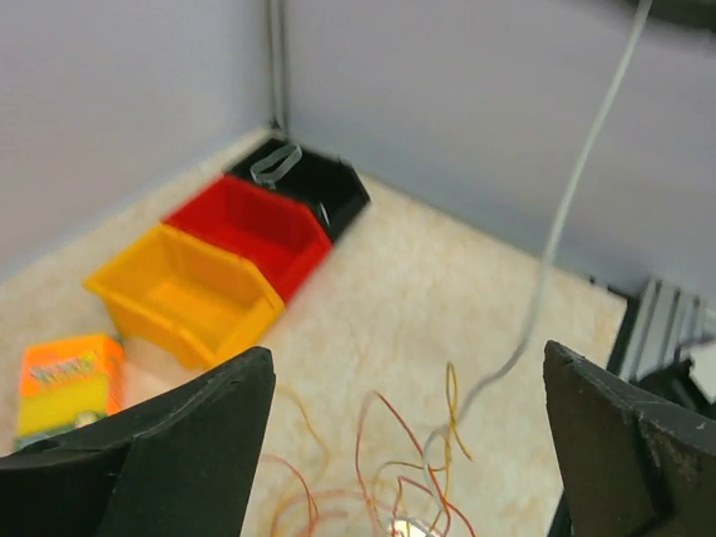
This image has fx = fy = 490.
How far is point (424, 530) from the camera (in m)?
0.483
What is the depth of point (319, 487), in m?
0.496
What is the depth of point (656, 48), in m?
0.584
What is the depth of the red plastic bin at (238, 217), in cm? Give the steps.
True span ≈ 18.2 cm
Edges: (201, 192), (315, 267)
Span in pixels = √((315 − 201)² + (267 − 192)²) = 136 px
Depth = focal length × true span ÷ span in pixels = 490 × 18.2 ÷ 136 = 65.6 cm
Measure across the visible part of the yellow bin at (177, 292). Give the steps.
True span ≈ 14.4 cm
Edges: (138, 336), (239, 257)
Span in pixels = √((239 − 138)² + (336 − 257)²) = 128 px
